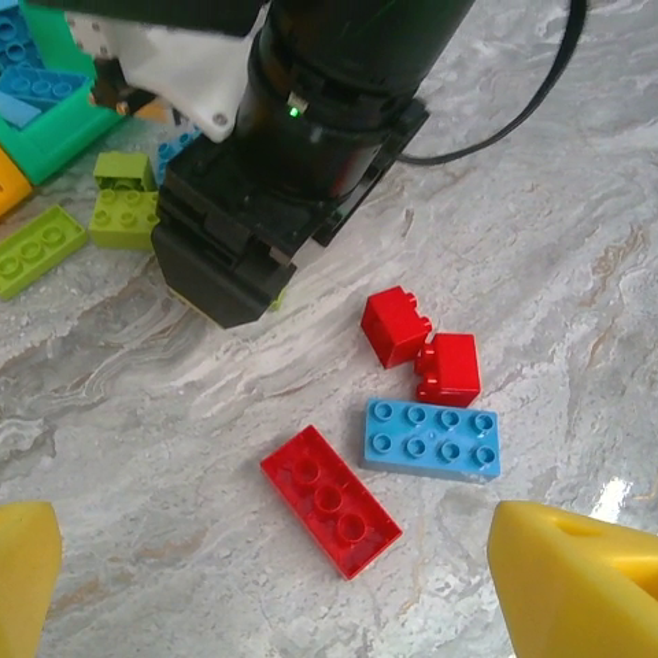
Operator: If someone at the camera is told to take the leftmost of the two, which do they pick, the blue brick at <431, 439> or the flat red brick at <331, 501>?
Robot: the flat red brick
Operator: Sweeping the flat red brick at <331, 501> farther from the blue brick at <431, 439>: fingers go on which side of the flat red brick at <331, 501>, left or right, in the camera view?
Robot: right
